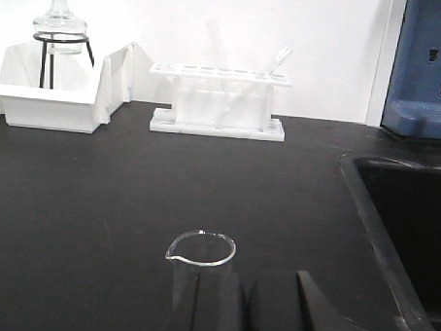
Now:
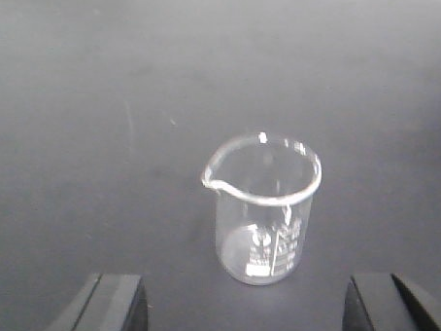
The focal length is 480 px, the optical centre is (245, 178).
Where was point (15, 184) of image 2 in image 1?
[30, 274]
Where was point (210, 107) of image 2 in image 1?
[164, 221]
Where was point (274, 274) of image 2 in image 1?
hidden
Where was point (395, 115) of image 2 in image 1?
[293, 223]
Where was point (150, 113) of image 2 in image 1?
[121, 226]
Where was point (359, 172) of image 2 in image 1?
[268, 259]
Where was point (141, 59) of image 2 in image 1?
[112, 190]
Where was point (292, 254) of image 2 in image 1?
hidden
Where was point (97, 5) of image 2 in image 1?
[75, 153]
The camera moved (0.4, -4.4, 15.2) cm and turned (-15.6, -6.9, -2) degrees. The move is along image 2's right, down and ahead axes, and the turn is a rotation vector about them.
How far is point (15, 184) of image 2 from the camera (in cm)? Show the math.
Same point in image 1: (30, 274)
Lens distortion: small
With the camera's turn undone = (30, 274) rotated by (15.6, 6.9, 2) degrees = (98, 134)
Disparity in x = 98 - 15 = 83 px
Pixels from centre = 98 - 245 = -147 px
Depth = (focal length * move right - pixels from centre * move ahead) / disparity = (480 * 0.4 - (-147) * 15.2) / 83 = (192 - (-2234.4)) / 83 = 2426.4 / 83 = 29.2 cm
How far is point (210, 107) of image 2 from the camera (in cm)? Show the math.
Same point in image 1: (164, 221)
Lens distortion: small
With the camera's turn undone = (164, 221) rotated by (15.6, 6.9, 2) degrees = (223, 87)
Disparity in y = 87 - 107 = -20 px
Pixels from centre = 87 - 178 = -91 px
Depth = (focal length * move down - pixels from centre * move ahead) / disparity = (480 * (-4.4) - (-91) * 15.2) / (-20) = (-2112 - (-1383.2)) / (-20) = -728.8 / (-20) = 36.4 cm
